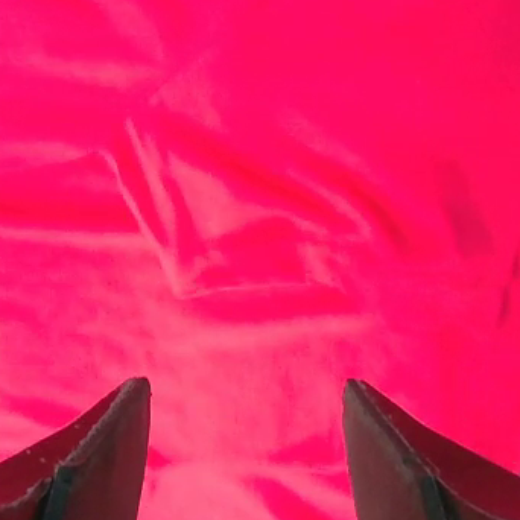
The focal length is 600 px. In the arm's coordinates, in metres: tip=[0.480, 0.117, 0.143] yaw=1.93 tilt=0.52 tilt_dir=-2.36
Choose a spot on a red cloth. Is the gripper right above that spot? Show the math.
Red cloth: pixel (247, 175)
Where the gripper would land: (314, 246)
Gap right in the image ≈ -0.031 m
Gap up in the image ≈ 0.030 m
Image right, in the arm's axes = (cos(yaw), sin(yaw)) = (cos(1.93), sin(1.93)) = (-0.352, 0.936)
Image up, in the arm's axes = (-sin(yaw), cos(yaw)) = (-0.936, -0.352)
Move = gap right × image right + gap up × image up = -0.031 × (-0.352, 0.936) + 0.030 × (-0.936, -0.352) = (-0.017, -0.040) m
New position = tip + move = (0.480, 0.117) + (-0.017, -0.040) = (0.463, 0.077) m
Distance to move = √((-0.017)² + (-0.040)²) = 0.043 m
Lined up (within 0.02 m)? 0.043 ≥ 0.02, so no
